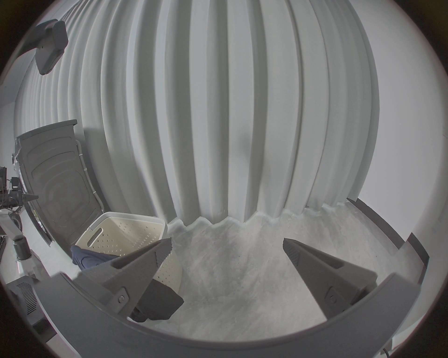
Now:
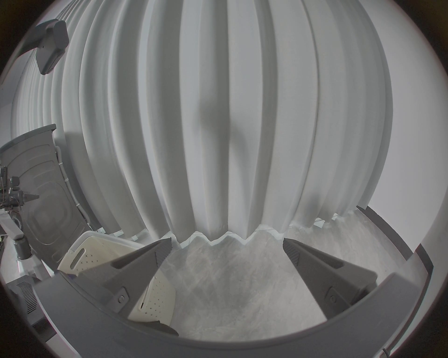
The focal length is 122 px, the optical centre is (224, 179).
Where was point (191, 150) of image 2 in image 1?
[199, 145]
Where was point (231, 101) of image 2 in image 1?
[230, 107]
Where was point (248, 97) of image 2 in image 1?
[243, 104]
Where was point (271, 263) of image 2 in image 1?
[266, 243]
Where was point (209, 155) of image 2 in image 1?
[213, 149]
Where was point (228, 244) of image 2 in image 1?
[228, 227]
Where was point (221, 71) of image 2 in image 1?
[222, 83]
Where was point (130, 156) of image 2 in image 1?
[148, 149]
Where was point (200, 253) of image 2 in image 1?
[203, 234]
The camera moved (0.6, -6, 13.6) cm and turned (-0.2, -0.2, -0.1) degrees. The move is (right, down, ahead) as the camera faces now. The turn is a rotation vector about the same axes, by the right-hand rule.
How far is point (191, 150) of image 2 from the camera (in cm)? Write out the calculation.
Match in image 1: (199, 145)
Lens distortion: small
With the camera's turn undone = (199, 145) rotated by (0.2, 0.2, 0.1) degrees = (199, 145)
Disparity in x = 199 − 191 = 8 px, too small to triangulate
Depth by eye ≈ 50.2 cm
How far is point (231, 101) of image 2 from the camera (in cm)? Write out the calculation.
Match in image 1: (230, 107)
Lens distortion: too large to triangulate
Depth by eye ≈ 44.7 cm
